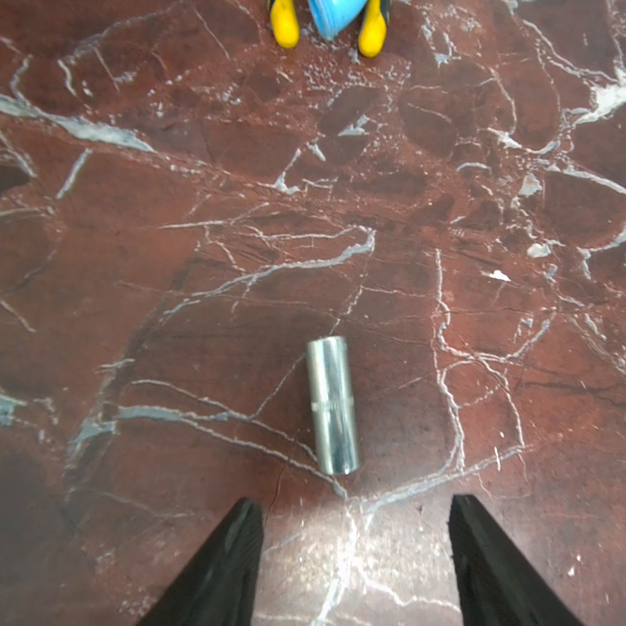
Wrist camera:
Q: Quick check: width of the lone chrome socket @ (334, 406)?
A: 1.6 centimetres
